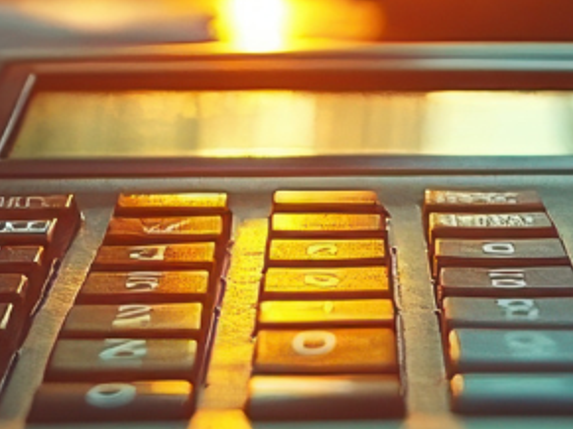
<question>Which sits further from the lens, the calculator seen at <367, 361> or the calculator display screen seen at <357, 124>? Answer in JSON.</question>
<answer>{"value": "calculator display screen"}</answer>
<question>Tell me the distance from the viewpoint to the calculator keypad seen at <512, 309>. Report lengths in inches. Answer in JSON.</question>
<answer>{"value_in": 9.9}</answer>
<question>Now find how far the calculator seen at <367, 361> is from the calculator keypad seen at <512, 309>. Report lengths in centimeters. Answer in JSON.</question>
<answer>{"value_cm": 2.2}</answer>
